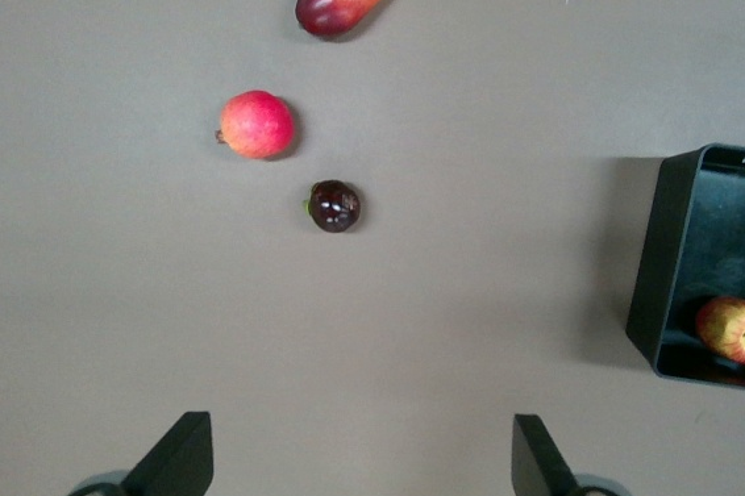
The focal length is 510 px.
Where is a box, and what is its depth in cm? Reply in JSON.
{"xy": [724, 236], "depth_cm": 59.8}
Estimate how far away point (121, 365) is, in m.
0.670
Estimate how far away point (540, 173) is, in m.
0.601
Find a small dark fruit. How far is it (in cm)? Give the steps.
Position in the image: (332, 205)
Opposite edges: (313, 186), (352, 224)
Apparent size = sqrt((352 - 313)**2 + (224 - 186)**2) = 54 px
Real size ~ 6.1 cm
Distance from the camera = focal length * real size / apparent size = 510 * 6.1 / 54 = 57.6 cm
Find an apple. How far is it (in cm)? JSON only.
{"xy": [736, 328], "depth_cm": 54.5}
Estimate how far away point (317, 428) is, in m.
0.664
